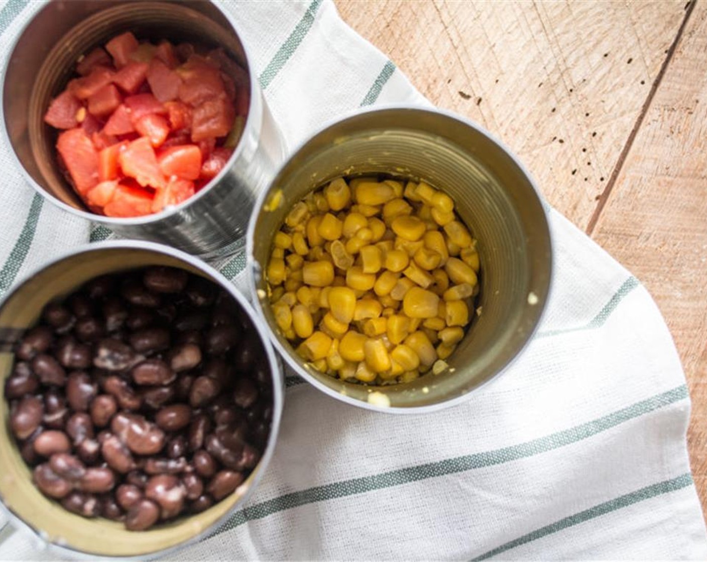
1. If I'm looking through this camera, how far away is the corn kernel seen at (374, 193)?
0.313 m
2. Range to the can of corn seen at (478, 208)?
0.308 m
3. Depth reading at the diced tomato piece seen at (79, 158)?
0.300 m
4. What distance separates pixel (32, 365) from the camera?
0.287 m
5. For the log: distance between the corn kernel seen at (374, 193) and the diced tomato piece seen at (79, 158)?
0.080 m
6. Can you tell how far pixel (72, 185) is from the camera?
0.306 m
7. Is the separation between pixel (200, 301) and the camera under 0.2 m? (yes/no)
no
